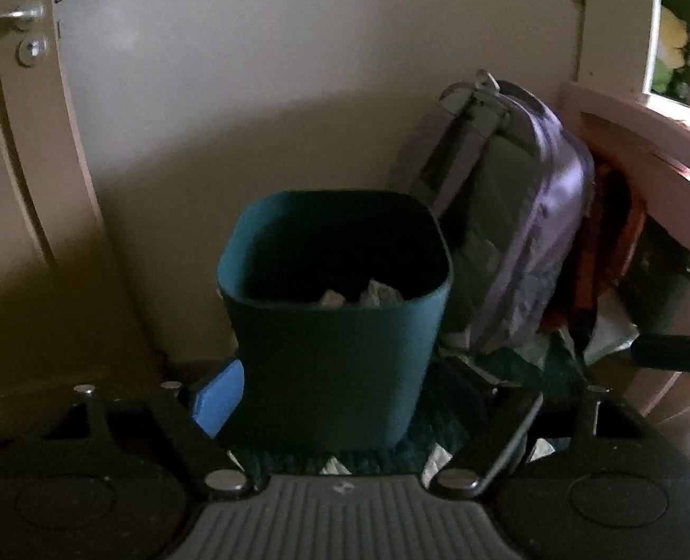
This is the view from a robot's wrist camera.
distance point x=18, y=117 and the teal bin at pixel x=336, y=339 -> 24.8 in
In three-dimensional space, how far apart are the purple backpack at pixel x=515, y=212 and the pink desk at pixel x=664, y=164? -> 11.9 in
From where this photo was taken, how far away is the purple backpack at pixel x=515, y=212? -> 18.8 in
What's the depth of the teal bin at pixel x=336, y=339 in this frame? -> 13.6 in
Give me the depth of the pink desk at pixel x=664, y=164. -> 18.1 in
